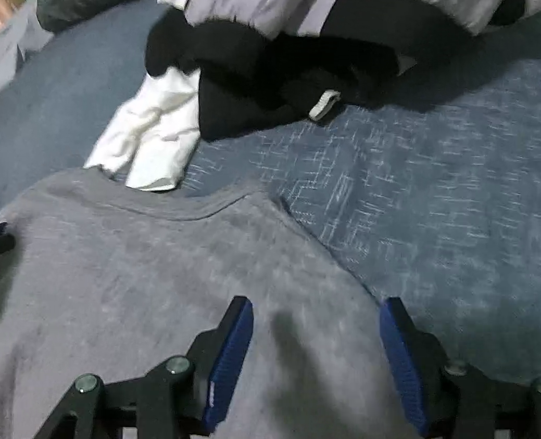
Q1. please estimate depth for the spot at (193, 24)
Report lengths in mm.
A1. 247

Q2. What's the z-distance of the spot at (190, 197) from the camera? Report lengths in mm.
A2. 224

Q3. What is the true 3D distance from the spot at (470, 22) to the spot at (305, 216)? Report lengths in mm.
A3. 185

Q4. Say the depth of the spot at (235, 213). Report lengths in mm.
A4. 202

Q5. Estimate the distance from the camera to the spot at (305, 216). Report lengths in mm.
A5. 208

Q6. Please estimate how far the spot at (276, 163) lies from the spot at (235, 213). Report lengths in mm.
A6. 58

